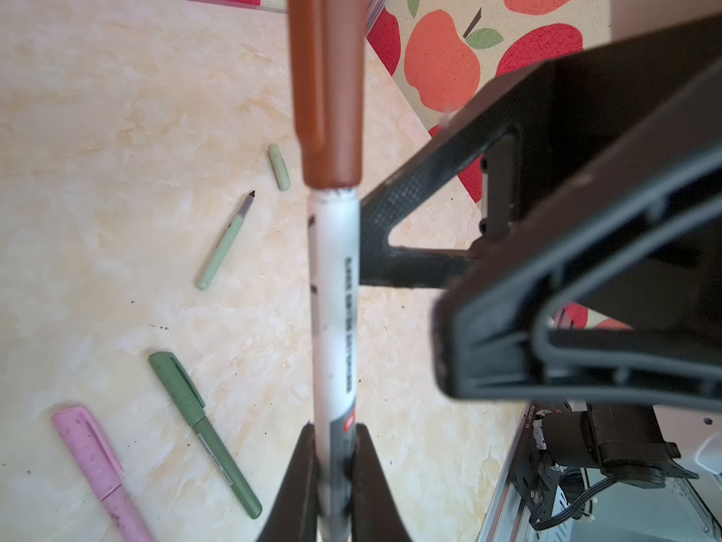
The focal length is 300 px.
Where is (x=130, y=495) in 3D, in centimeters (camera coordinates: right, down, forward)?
(-15.2, 13.8, 18.8)

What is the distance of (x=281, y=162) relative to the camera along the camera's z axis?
1.185 ft

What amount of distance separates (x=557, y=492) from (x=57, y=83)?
0.729 meters

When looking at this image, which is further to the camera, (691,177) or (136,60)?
(136,60)

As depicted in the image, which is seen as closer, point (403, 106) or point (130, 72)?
point (130, 72)

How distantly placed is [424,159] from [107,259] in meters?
0.266

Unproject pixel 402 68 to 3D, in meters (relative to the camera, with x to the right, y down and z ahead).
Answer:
(0.091, -0.430, 0.691)

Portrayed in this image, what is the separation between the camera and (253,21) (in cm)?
44.4

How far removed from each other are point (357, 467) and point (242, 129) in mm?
377

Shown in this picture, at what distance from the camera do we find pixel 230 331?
0.867 ft

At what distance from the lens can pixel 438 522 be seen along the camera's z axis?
1.054 feet

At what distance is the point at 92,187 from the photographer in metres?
0.237

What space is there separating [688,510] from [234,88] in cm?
106.2

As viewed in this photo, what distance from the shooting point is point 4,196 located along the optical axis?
20.1 cm

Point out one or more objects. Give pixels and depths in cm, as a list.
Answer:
- pen (335, 304): 5.9 cm

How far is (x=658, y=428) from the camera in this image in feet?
1.174

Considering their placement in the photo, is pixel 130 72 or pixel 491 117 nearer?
pixel 491 117

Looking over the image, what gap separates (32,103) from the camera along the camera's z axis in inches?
9.10
